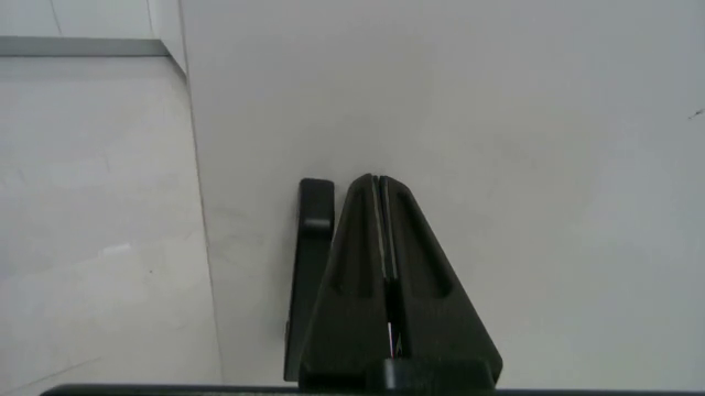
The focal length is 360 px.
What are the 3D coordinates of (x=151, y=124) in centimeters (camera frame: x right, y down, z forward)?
(-72.2, -26.3, 129.1)

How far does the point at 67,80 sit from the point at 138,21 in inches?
16.04

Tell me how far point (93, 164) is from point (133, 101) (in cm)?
42.4

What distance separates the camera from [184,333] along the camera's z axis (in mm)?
796

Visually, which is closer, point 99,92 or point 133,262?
point 133,262

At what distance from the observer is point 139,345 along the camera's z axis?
0.754m

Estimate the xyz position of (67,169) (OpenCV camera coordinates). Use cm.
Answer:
(-82.8, -8.1, 104.1)

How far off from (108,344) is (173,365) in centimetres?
14.1

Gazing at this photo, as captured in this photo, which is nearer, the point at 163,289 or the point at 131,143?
the point at 163,289

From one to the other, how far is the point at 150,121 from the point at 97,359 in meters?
0.878

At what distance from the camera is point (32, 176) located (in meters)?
0.993

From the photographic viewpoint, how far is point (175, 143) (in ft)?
4.072

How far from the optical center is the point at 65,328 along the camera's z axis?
0.719 metres

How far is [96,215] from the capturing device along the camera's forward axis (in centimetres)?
93.3

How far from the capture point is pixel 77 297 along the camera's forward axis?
30.28 inches

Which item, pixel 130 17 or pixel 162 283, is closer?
pixel 162 283

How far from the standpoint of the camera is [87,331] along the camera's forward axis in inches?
28.75

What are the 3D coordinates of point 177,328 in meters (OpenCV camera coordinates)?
(-0.390, 0.294, 0.804)

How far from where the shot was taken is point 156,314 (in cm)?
81.1

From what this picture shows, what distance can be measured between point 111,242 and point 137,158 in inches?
13.93

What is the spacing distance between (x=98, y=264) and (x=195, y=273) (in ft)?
0.696

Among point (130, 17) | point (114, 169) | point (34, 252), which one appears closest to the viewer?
point (34, 252)

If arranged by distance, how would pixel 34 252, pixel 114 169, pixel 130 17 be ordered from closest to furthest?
1. pixel 34 252
2. pixel 114 169
3. pixel 130 17
